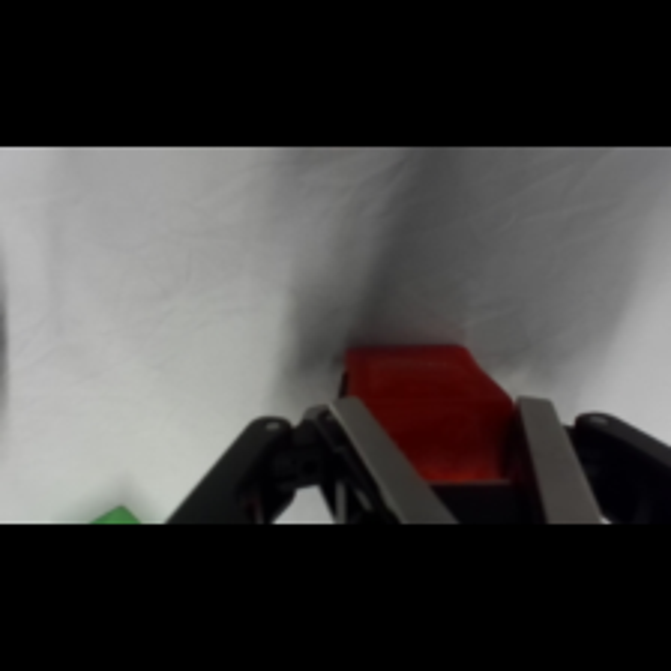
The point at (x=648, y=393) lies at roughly 16 cm from the camera.
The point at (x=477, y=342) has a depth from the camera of 16 cm.
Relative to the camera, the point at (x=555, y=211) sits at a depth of 14 cm.
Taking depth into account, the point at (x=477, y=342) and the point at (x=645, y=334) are 7 cm apart.
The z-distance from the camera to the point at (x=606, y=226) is 14 cm.
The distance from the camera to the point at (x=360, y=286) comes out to 15 cm.
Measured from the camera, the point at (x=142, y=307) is 16 cm away.
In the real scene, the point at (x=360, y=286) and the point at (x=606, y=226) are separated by 10 cm, point to point.
